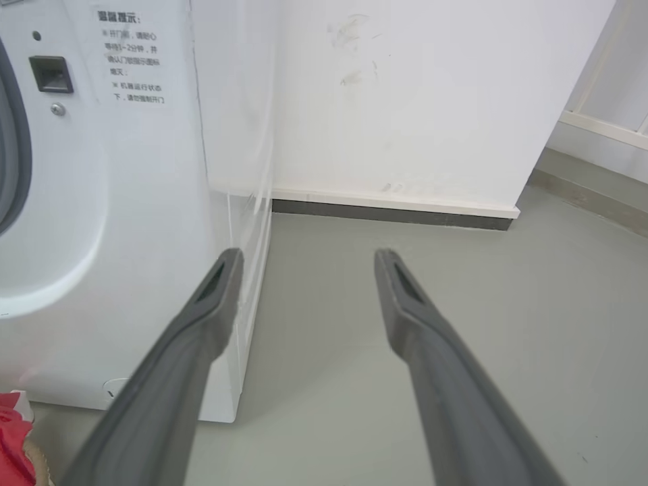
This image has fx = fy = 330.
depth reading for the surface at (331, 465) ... 471 mm.
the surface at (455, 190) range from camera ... 912 mm.
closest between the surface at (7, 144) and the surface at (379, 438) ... The surface at (7, 144).
